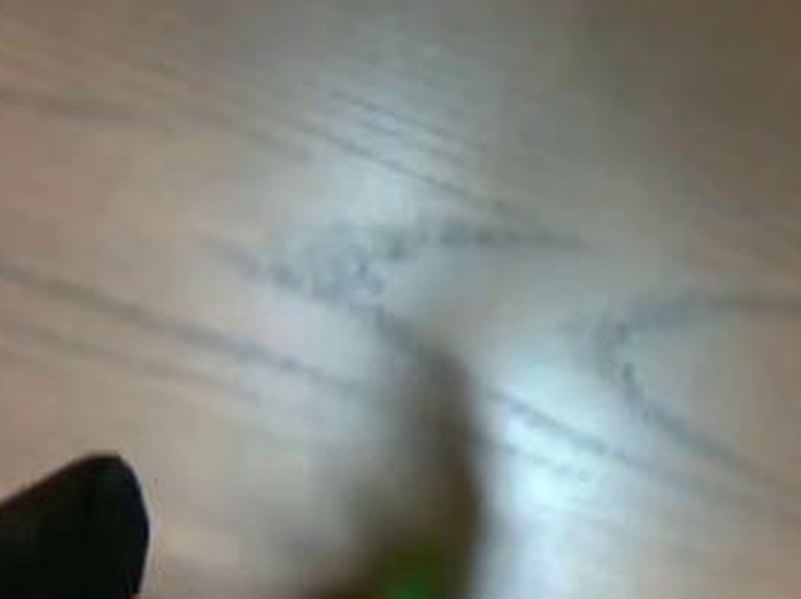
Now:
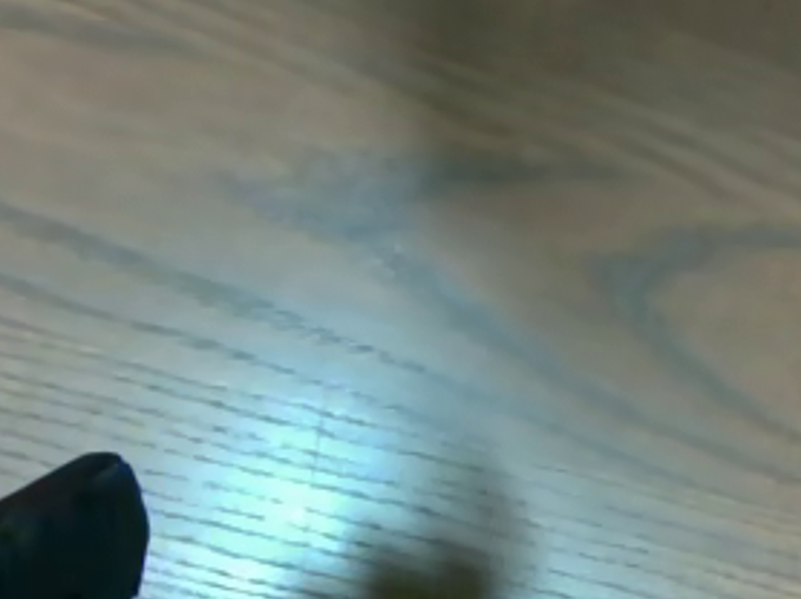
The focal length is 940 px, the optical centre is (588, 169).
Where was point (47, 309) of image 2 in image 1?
[66, 353]
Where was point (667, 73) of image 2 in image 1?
[654, 145]
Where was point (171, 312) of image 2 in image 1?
[176, 359]
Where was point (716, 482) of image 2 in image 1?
[679, 507]
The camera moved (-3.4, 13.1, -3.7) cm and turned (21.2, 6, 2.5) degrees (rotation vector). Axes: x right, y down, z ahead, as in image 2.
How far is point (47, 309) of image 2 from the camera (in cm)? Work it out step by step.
Match in image 1: (66, 353)
Lens distortion: small
Corrected for the turn = (66, 353) rotated by (-21.2, -6, -2.5) degrees = (-161, 829)
Shift in y = 829 - 309 = 520 px
Pixels from centre = 829 - 169 = 660 px
Depth = (focal length * move down - pixels from centre * move ahead) / shift = (940 * 13.1 - 660 * (-3.7)) / 520 = (12314 - (-2442)) / 520 = 14756 / 520 = 28.4 cm
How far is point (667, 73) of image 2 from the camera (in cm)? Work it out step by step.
Match in image 1: (654, 145)
Lens distortion: small
Corrected for the turn = (654, 145) rotated by (-21.2, -6, -2.5) degrees = (562, 505)
Shift in y = 505 - 73 = 432 px
Pixels from centre = 505 - 169 = 336 px
Depth = (focal length * move down - pixels from centre * move ahead) / shift = (940 * 13.1 - 336 * (-3.7)) / 432 = (12314 - (-1243.2)) / 432 = 13557.2 / 432 = 31.4 cm
